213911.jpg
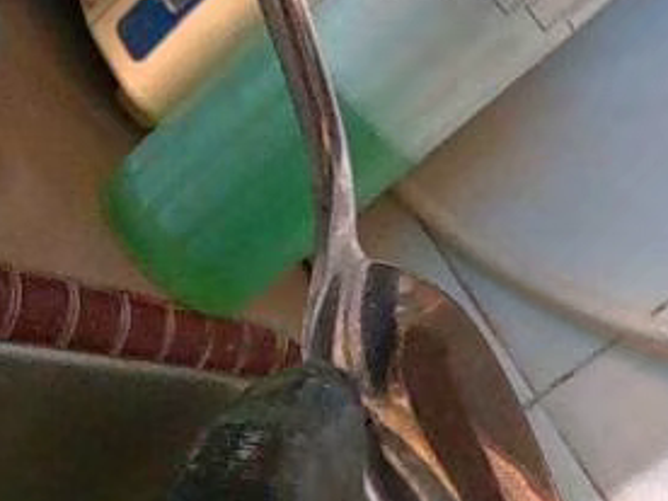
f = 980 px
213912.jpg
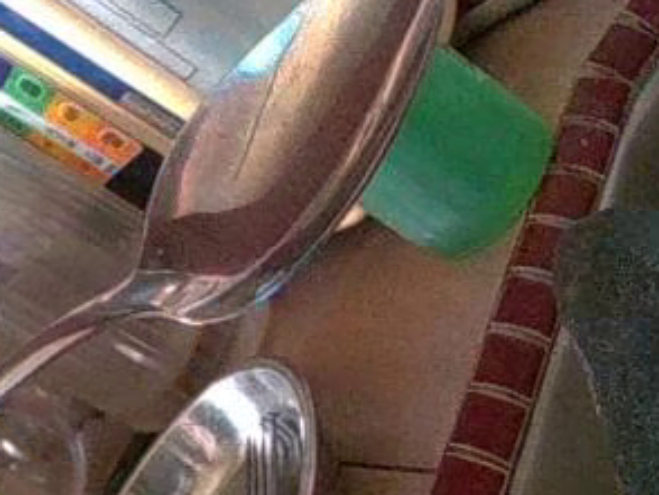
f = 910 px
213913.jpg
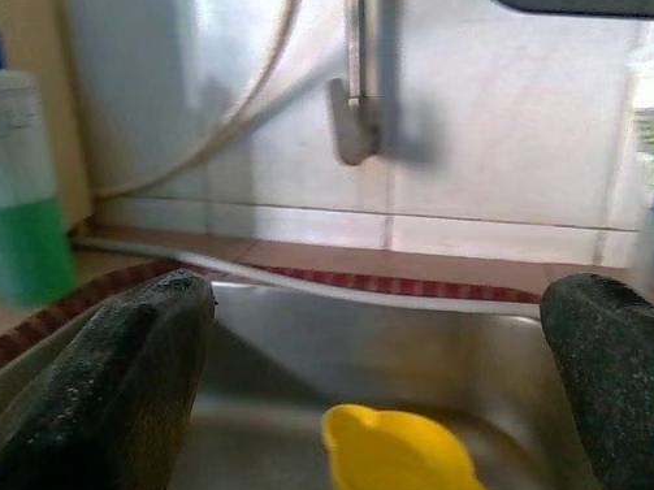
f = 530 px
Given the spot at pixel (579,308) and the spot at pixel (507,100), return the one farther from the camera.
the spot at pixel (507,100)
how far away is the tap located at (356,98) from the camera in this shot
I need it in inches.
about 16.7in
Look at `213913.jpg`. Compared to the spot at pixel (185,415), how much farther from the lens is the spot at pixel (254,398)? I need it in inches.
about 15.7in
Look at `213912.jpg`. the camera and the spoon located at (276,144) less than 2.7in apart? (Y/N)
N
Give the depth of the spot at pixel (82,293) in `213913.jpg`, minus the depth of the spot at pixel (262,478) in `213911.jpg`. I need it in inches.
13.9in
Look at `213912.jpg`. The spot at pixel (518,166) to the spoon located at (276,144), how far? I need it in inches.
about 6.3in
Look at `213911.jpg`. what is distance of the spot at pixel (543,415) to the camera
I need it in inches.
about 16.2in
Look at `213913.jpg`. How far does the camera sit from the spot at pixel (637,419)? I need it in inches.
about 2.7in
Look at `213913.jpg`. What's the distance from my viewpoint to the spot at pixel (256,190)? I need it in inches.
about 20.4in
